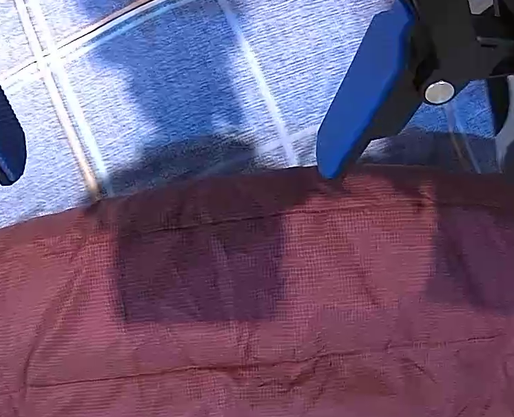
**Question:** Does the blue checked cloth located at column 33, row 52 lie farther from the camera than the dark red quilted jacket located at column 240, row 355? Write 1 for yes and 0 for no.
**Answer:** 1

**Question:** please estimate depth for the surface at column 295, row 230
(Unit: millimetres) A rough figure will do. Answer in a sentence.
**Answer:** Along the camera's viewing axis, the surface at column 295, row 230 is 225mm out.

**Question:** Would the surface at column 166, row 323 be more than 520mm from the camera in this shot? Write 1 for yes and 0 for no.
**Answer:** 0

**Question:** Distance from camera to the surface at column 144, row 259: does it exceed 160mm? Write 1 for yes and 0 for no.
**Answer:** 1

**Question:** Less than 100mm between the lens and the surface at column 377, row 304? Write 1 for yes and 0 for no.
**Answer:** 0

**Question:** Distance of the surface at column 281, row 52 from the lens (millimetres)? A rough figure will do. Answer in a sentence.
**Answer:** The surface at column 281, row 52 has a depth from the camera of 359mm.

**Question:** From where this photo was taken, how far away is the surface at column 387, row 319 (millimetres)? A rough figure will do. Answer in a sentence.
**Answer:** The picture puts the surface at column 387, row 319 at a depth of 230mm.

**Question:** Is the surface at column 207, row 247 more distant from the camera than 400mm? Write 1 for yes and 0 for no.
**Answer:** 0

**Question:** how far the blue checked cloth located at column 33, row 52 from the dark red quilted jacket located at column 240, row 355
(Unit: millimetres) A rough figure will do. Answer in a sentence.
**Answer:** The distance of the blue checked cloth located at column 33, row 52 from the dark red quilted jacket located at column 240, row 355 is about 324mm.

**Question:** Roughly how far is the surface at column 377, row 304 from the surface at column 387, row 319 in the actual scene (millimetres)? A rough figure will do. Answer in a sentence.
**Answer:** Measured point to point, the surface at column 377, row 304 and the surface at column 387, row 319 are 12mm apart.

